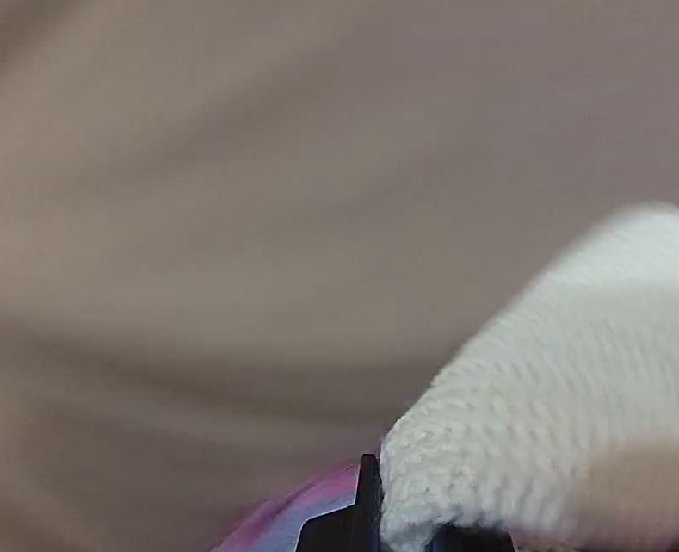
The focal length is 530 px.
Check whether the point at x=601, y=213 lies at a greater depth than the point at x=188, y=494. Answer: no
Please report the distance between the lens and the point at x=432, y=0. Roughly is fine. Answer: 0.21 m
Estimate the distance from the camera to the point at x=91, y=126. Roughly is fine. Answer: 0.27 m
How distant is the point at x=188, y=494 from the point at x=432, y=0? Roughly is fine. Answer: 0.59 m
Tell which is farther away: the point at x=9, y=506 or the point at x=557, y=43. Answer: the point at x=9, y=506
Give me the depth of the point at x=24, y=126. Roughly is fine. Answer: 0.27 m
